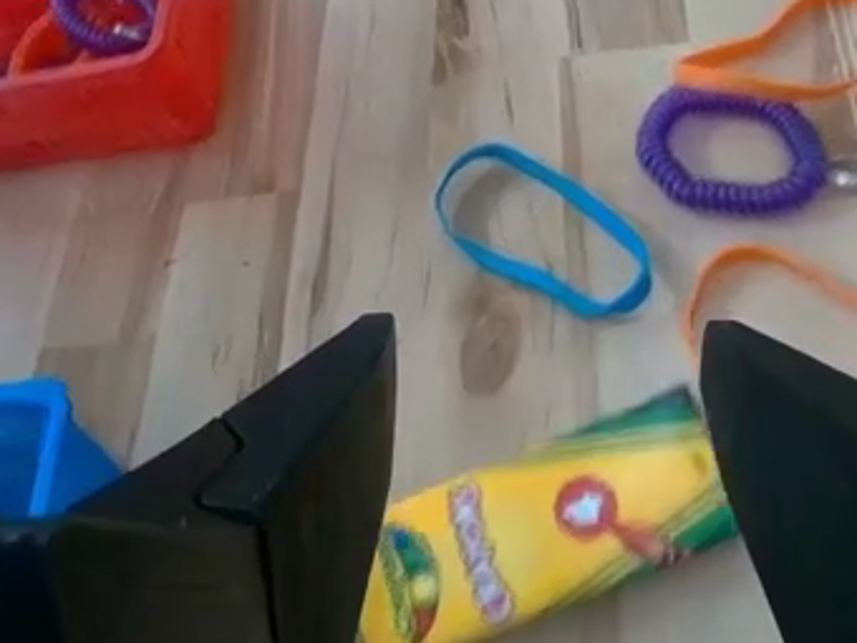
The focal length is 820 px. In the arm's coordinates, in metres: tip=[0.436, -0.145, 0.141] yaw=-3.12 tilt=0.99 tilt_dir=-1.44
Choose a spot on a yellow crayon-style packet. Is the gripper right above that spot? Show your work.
Yellow crayon-style packet: at (565, 520)
Where the gripper would land: (587, 561)
Gap right in the image ≈ -0.005 m
Gap up in the image ≈ 0.010 m
Image right, in the arm's axes = (cos(yaw), sin(yaw)) = (cos(-3.12), sin(-3.12)) = (-1.000, -0.022)
Image up, in the arm's axes = (-sin(yaw), cos(yaw)) = (0.022, -1.000)
Move = gap right × image right + gap up × image up = -0.005 × (-1.000, -0.022) + 0.010 × (0.022, -1.000) = (0.005, -0.010) m
New position = tip + move = (0.436, -0.145) + (0.005, -0.010) = (0.441, -0.155) m
Distance to move = √(0.005² + (-0.010)²) = 0.011 m
Lined up (within 0.02 m)? 0.011 < 0.02, so yes
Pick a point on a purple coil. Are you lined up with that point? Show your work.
Purple coil: at (752, 197)
Where the gripper would land: (587, 561)
Gap right in the image ≈ 0.054 m
Gap up in the image ≈ 0.095 m
Image right, in the arm's axes = (cos(yaw), sin(yaw)) = (cos(-3.12), sin(-3.12)) = (-1.000, -0.022)
Image up, in the arm's axes = (-sin(yaw), cos(yaw)) = (0.022, -1.000)
Move = gap right × image right + gap up × image up = 0.054 × (-1.000, -0.022) + 0.095 × (0.022, -1.000) = (-0.052, -0.096) m
New position = tip + move = (0.436, -0.145) + (-0.052, -0.096) = (0.384, -0.241) m
Distance to move = √((-0.052)² + (-0.096)²) = 0.109 m
Lined up (within 0.02 m)? 0.109 ≥ 0.02, so no
